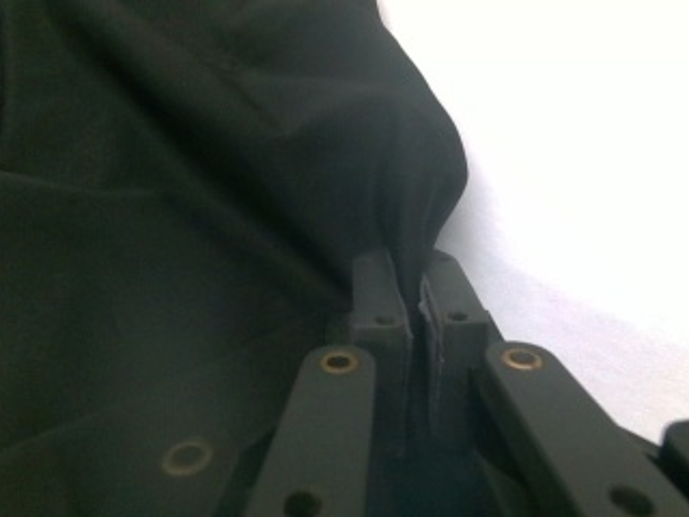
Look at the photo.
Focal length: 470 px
Q1. What depth does the camera see the surface at <334, 240> at?
A1. around 13.2 cm

Q2. Estimate the distance between the camera and the garment at <121, 216>.
A2. around 16.5 cm

Q3. Has the surface at <18, 74> got more than 40 cm of space between it and the camera? True or false?
A3. false

Q4. Which object, the surface at <255, 171> or the surface at <11, 177>, has more distance to the camera?
A4. the surface at <11, 177>

Q5. Along the viewing direction, how far away is the surface at <489, 390>?
A5. around 6.9 cm

Q6. Under 7 cm from the camera, the surface at <78, 186>? True or false?
A6. false

Q7. If I'm looking through this camera, how far away is the surface at <13, 80>?
A7. around 18.6 cm

